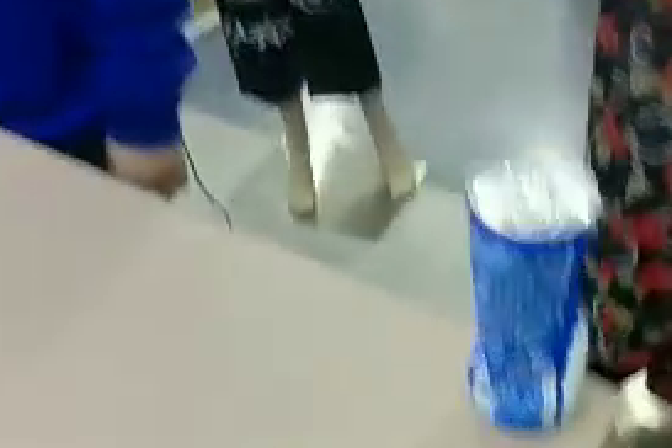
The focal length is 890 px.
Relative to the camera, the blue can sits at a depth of 33 centimetres.
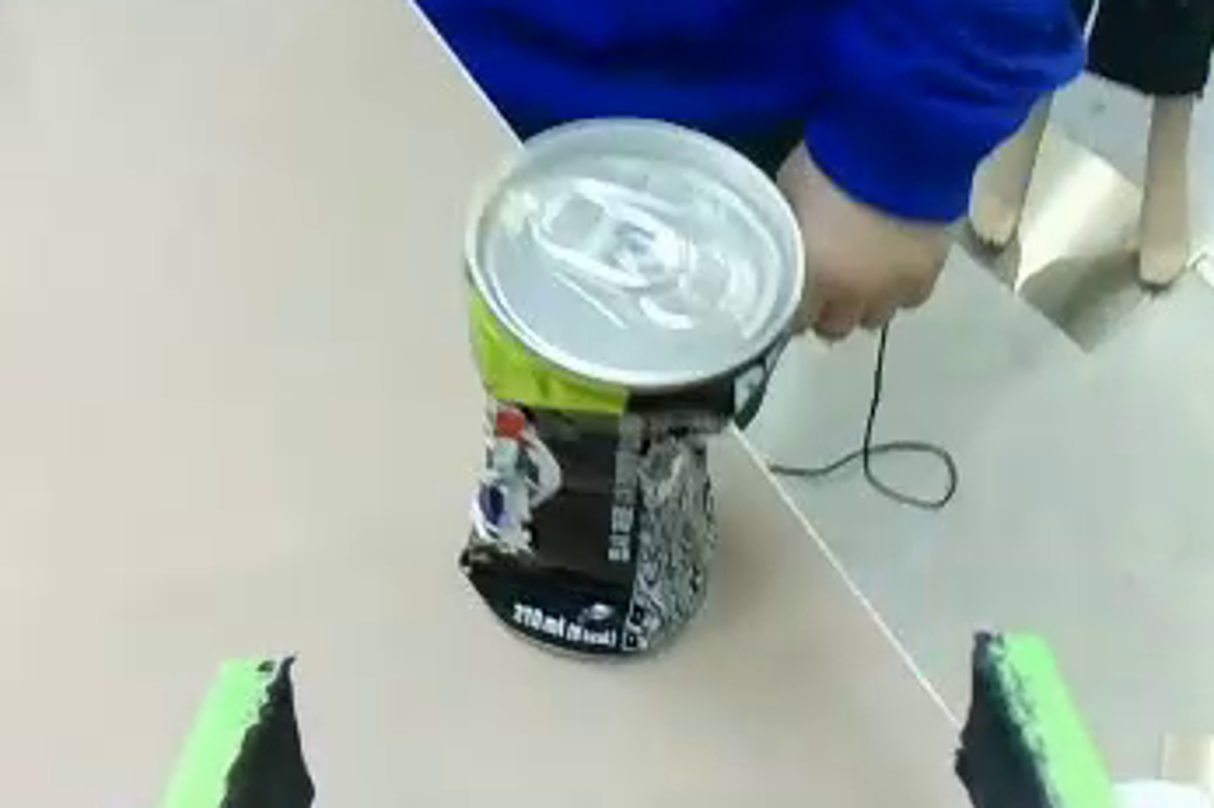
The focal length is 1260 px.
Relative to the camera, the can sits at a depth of 19 centimetres.
